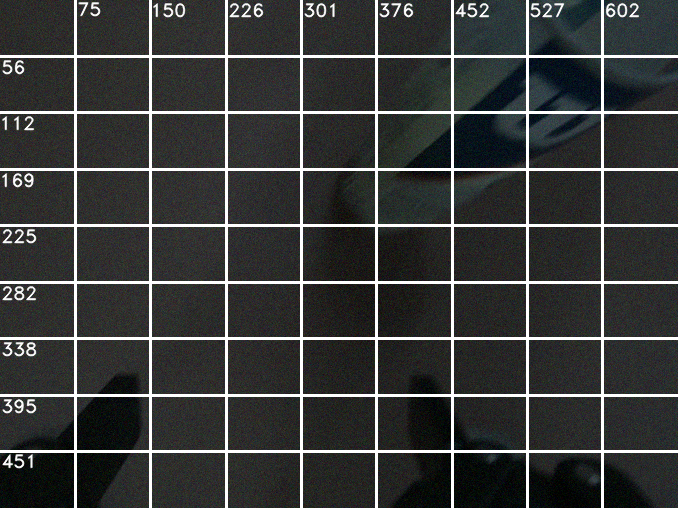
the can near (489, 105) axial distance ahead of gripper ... 3.9cm
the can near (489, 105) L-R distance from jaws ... right: 8.9cm
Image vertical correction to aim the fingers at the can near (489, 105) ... up
